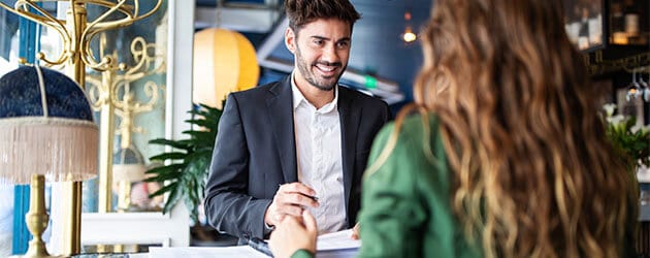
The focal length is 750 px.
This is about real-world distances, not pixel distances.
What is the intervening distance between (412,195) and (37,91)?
782mm

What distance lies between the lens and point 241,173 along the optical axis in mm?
1796

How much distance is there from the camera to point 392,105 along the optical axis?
1071cm

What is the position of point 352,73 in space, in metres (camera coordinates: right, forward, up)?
(0.34, 9.24, 0.68)

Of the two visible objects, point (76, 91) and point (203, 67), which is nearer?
point (76, 91)

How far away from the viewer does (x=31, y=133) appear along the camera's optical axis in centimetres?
128

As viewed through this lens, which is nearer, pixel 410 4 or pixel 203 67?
pixel 203 67

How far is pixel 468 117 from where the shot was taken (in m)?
0.79

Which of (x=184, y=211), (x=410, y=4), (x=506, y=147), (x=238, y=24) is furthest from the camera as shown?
(x=238, y=24)

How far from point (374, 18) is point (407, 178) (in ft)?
21.1

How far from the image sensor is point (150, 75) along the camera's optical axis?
10.9ft

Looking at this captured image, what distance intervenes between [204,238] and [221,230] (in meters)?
4.42

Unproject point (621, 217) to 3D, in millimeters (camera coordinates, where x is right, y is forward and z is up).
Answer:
(348, 878, -104)

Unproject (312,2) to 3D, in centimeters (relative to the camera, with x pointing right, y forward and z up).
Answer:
(-3, 185, 31)

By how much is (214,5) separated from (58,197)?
16.8 feet

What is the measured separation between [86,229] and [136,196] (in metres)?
0.26

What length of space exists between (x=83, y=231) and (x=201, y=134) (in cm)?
72

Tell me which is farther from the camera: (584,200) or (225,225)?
(225,225)

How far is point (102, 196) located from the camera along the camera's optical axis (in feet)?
10.6

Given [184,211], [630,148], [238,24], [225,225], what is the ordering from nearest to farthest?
[225,225] < [184,211] < [630,148] < [238,24]

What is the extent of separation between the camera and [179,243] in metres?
3.28

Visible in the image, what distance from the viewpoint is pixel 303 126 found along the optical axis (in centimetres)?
190

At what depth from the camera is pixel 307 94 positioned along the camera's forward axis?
192 centimetres
